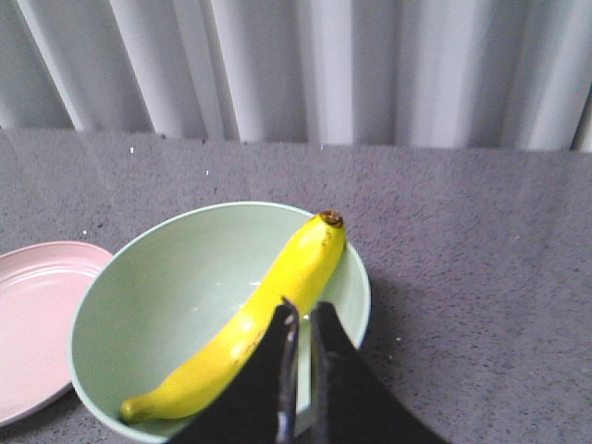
**Question:** Am I right that the bowl seen at x=157, y=287 is closer to the camera than the spot at x=81, y=351, or not? (yes/no)
**Answer:** no

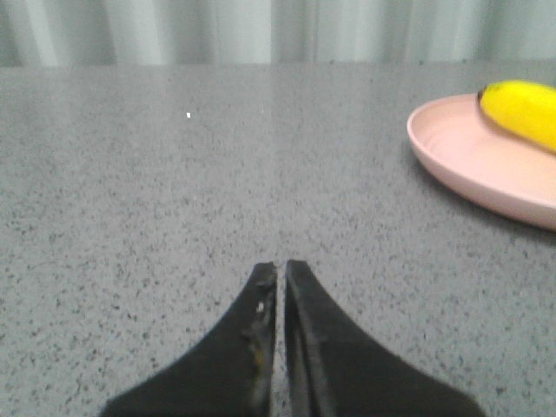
**Question:** Am I right that the pink plate seen at x=473, y=161 is closer to the camera than the spot at x=252, y=287, or not? (yes/no)
**Answer:** no

